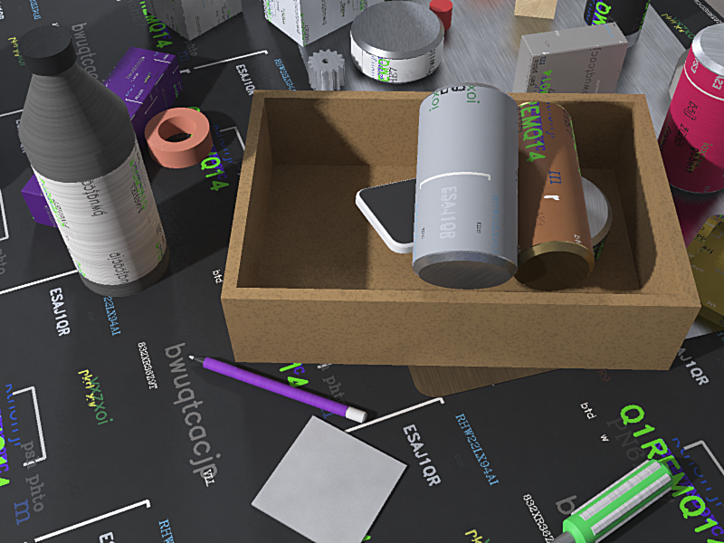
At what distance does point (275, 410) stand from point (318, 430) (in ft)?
0.110

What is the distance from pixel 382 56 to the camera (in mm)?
754

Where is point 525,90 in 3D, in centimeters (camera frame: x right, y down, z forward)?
(13.4, -14.8, 70.0)

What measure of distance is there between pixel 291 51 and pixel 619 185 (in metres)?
0.332

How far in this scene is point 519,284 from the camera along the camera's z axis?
63.3cm

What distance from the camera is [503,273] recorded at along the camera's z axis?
20.98 inches

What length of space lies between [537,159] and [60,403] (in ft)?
1.188

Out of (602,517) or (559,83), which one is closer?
(602,517)

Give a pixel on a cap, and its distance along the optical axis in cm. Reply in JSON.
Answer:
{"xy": [442, 11], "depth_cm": 80.8}

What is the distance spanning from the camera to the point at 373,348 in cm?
57.9

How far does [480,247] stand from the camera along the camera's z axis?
1.683 ft

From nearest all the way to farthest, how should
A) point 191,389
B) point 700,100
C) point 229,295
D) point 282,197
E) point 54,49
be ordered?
point 54,49 < point 229,295 < point 191,389 < point 700,100 < point 282,197

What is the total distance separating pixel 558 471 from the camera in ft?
1.791

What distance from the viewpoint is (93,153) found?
0.526 m

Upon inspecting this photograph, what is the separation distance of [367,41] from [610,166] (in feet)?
0.785

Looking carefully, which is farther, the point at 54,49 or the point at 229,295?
the point at 229,295

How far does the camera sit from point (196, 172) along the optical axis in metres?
0.714

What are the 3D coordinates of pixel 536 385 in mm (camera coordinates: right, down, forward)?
(119, 78, 585)
